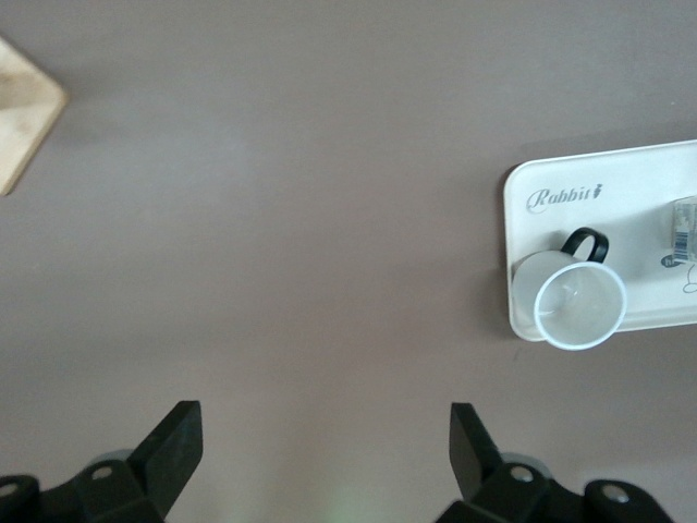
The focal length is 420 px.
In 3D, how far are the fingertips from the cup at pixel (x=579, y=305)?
Approx. 447 millimeters.

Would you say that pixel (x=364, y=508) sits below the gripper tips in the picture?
Yes.

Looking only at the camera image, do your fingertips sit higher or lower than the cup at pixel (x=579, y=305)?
Lower.

